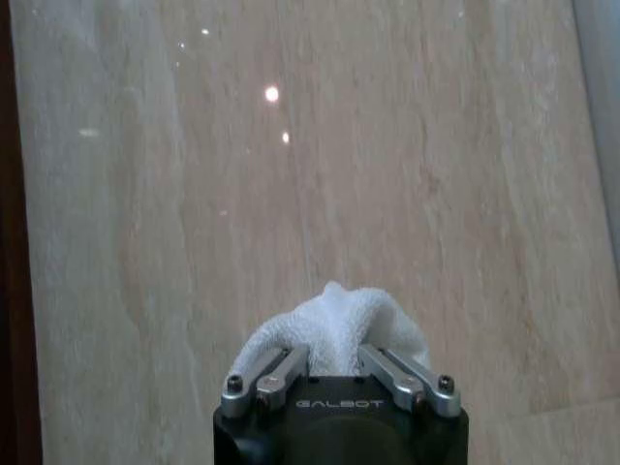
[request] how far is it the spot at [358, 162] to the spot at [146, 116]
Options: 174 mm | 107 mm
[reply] 174 mm
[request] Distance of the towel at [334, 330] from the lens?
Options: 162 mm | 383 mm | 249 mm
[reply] 162 mm
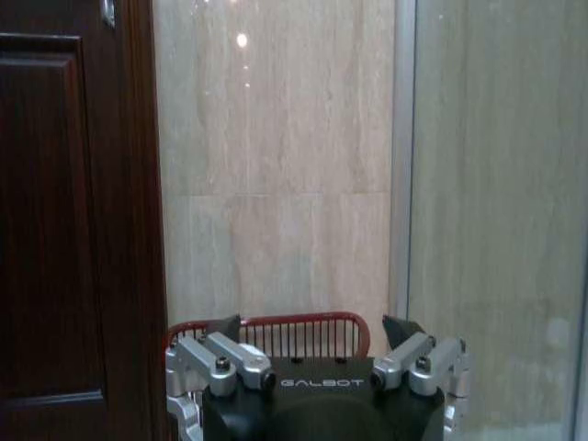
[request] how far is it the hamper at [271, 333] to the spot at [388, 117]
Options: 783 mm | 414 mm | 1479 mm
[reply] 414 mm
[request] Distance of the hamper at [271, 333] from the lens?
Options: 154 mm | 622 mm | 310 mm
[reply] 622 mm
